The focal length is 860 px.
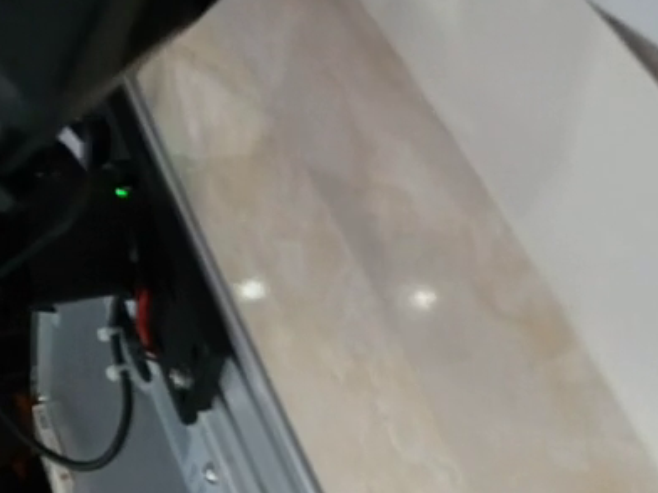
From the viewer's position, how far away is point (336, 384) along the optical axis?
0.276m

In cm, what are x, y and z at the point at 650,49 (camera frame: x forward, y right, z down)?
(14.3, 5.6, -3.5)

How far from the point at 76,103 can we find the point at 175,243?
27.0cm

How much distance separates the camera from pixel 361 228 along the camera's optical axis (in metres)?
0.249

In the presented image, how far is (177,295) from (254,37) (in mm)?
131

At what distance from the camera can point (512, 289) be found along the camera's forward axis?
192mm

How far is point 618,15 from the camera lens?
0.485 feet

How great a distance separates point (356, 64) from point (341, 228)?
5.1 centimetres

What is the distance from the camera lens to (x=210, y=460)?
38.4 centimetres

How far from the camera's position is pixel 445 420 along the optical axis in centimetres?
22.4

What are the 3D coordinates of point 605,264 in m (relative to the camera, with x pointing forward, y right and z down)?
(0.164, 0.055, 0.003)

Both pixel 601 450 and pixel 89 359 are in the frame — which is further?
pixel 89 359

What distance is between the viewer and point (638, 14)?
144mm

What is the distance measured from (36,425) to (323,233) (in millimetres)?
627

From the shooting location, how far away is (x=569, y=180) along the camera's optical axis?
6.65 inches

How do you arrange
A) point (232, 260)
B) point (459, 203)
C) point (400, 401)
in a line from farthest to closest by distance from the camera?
point (232, 260) → point (400, 401) → point (459, 203)

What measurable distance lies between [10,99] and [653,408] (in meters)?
0.126

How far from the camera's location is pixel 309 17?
259mm

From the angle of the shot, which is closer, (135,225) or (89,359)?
(135,225)

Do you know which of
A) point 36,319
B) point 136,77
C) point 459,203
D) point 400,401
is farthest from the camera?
point 36,319

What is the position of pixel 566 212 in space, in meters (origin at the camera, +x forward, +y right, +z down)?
(0.172, 0.049, -0.007)

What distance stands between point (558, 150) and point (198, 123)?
213mm

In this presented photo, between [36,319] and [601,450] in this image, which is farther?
[36,319]
